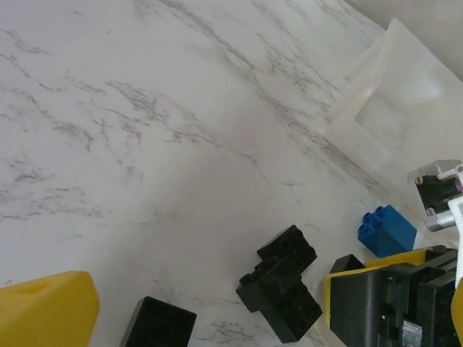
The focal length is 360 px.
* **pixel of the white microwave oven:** no white microwave oven in view
